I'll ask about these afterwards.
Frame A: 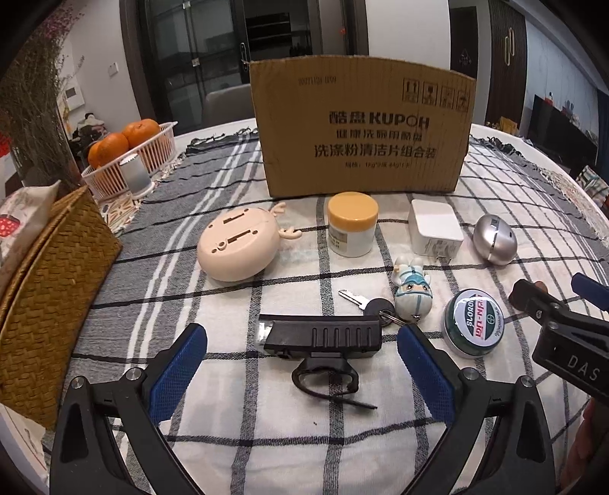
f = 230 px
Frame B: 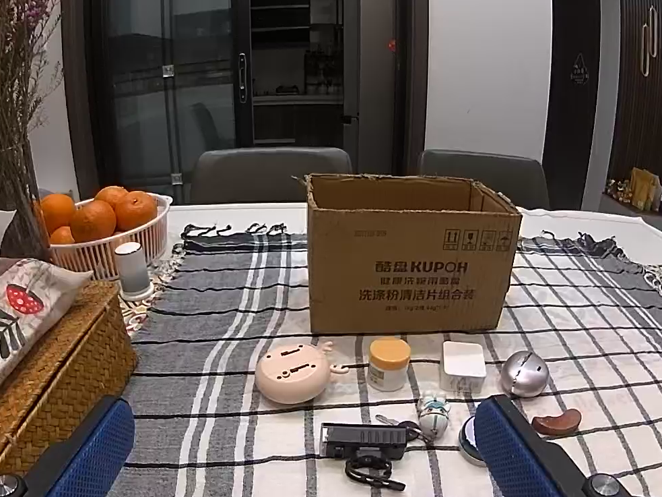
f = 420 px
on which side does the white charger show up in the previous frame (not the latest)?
right
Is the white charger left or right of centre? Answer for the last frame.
right
